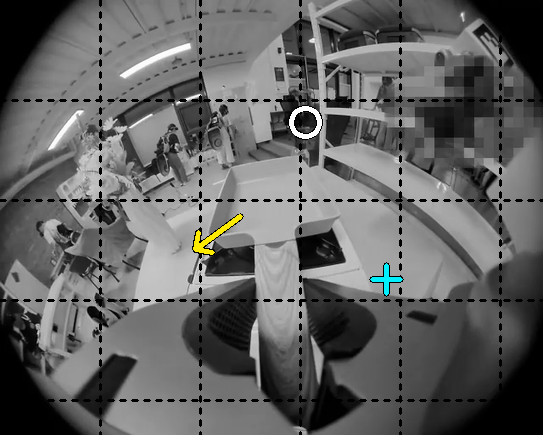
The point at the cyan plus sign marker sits 19.2 centimetres from the camera.
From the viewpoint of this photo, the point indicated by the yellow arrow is 32.3 centimetres away.
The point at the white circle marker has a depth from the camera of 301.1 centimetres.
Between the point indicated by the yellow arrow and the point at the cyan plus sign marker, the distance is 46.7 centimetres.
